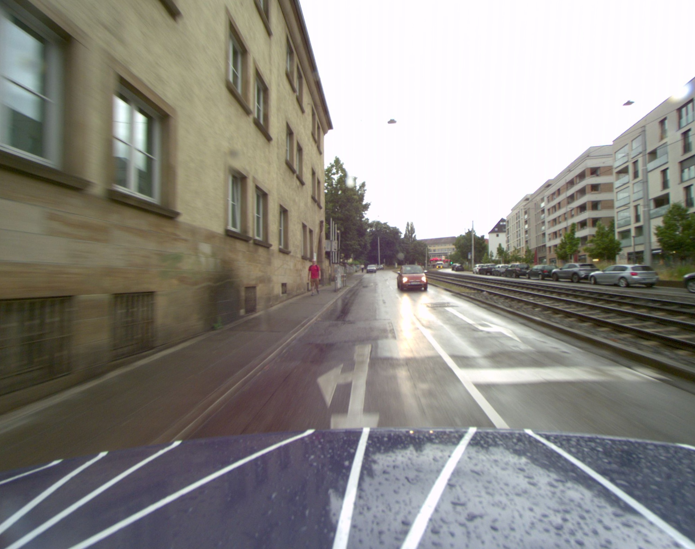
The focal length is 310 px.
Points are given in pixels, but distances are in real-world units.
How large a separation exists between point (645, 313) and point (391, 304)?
757cm

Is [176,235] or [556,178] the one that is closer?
[176,235]

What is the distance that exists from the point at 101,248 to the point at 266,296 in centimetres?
643

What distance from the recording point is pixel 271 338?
23.5 feet

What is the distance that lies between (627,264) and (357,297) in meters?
17.1

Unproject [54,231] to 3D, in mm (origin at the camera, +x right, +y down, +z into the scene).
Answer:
(-3387, -503, 3897)

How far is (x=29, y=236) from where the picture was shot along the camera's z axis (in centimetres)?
362

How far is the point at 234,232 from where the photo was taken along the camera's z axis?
9.11 m

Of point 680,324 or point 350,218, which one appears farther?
point 350,218

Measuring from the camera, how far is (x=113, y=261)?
471cm

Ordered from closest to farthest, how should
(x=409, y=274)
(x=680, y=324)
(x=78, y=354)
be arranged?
(x=78, y=354)
(x=680, y=324)
(x=409, y=274)

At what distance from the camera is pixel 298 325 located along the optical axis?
8604 mm

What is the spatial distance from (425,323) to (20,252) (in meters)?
7.22

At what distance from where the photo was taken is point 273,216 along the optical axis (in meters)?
11.6

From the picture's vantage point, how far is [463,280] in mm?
23902

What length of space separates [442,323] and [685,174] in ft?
134

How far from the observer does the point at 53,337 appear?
13.0ft

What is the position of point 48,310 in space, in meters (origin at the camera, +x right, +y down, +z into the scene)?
(-3.36, 0.41, 3.80)

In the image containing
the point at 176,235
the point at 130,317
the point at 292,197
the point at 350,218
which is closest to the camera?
the point at 130,317

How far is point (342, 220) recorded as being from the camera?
39.3 meters

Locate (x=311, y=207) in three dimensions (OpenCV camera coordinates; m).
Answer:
(-2.01, -3.88, 18.35)

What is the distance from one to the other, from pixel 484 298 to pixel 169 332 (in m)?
9.89

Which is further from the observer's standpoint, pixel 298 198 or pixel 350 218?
pixel 350 218
